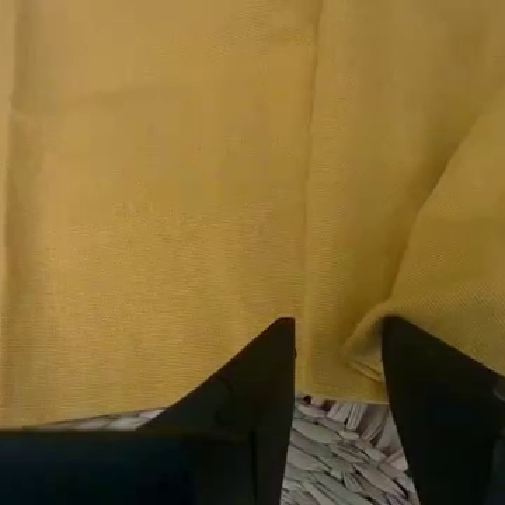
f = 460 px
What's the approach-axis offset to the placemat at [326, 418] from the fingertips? 11 millimetres.
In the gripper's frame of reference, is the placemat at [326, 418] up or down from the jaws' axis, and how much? 35 millimetres down.
